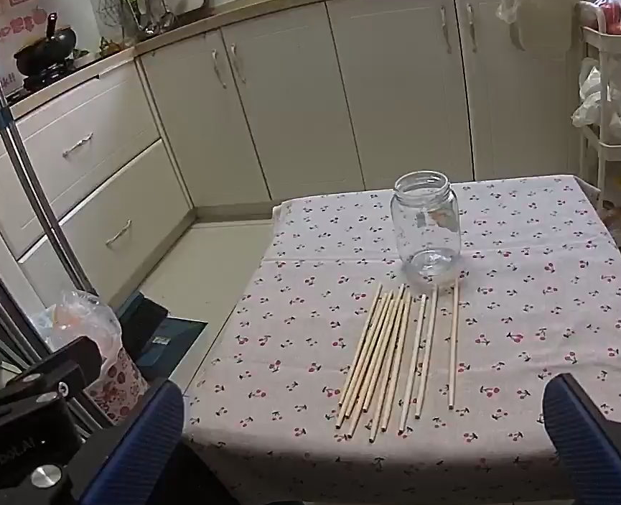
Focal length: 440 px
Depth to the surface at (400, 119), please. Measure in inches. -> The surface at (400, 119) sits about 51.8 inches away.
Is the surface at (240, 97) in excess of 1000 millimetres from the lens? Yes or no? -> Yes
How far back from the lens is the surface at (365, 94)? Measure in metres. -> Its depth is about 1.306 metres.
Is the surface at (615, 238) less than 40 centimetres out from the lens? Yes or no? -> No
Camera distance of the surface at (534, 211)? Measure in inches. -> I'd say 23.7 inches.
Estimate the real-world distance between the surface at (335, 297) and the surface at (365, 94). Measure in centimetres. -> ~92.7 centimetres
